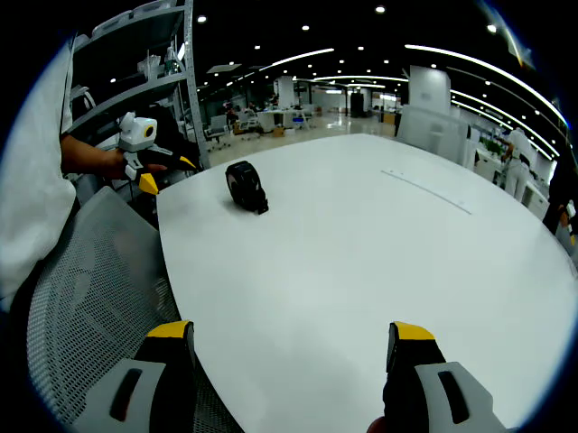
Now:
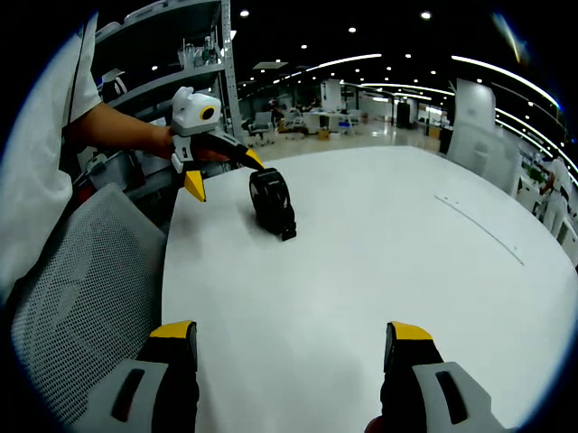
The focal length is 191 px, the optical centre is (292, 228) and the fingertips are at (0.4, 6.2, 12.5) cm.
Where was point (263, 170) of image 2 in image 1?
[235, 163]
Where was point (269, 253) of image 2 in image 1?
[248, 228]
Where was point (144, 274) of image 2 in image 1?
[145, 260]
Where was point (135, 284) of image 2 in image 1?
[138, 271]
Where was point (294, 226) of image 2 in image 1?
[266, 202]
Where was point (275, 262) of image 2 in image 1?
[253, 237]
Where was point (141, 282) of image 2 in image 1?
[144, 266]
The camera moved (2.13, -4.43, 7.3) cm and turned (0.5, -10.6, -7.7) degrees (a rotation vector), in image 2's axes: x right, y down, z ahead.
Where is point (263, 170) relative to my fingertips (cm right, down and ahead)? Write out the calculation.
Match in image 1: (235, 163)
Lens distortion: too large to triangulate
Depth by eye ≈ 30.3 cm
Right of the camera ≈ -4.8 cm
Down from the camera ≈ -9.7 cm
From the fingertips = (right, down, depth) − fingertips = (-4.8, -9.7, 30.3) − (0.4, 6.2, 12.5) = (-5.2, -15.9, 17.8) cm
Would the fingertips close on that exact spot? no
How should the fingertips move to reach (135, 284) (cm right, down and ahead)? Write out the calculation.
Match in image 1: (138, 271)
Lens distortion: too large to triangulate
Depth by eye ≈ 19.6 cm
Right of the camera ≈ -22.5 cm
Down from the camera ≈ 8.0 cm
From the fingertips = (right, down, depth) − fingertips = (-22.5, 8.0, 19.6) − (0.4, 6.2, 12.5) = (-22.9, 1.8, 7.1) cm
Would the fingertips close on that exact spot? no
